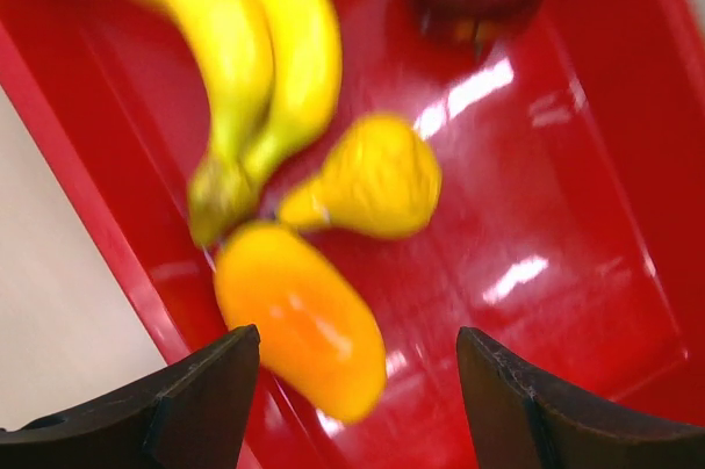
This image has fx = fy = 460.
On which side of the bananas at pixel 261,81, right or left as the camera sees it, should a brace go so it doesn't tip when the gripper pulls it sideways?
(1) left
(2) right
(2)

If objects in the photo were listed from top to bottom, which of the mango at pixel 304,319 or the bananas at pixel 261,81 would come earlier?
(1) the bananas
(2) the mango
(1)

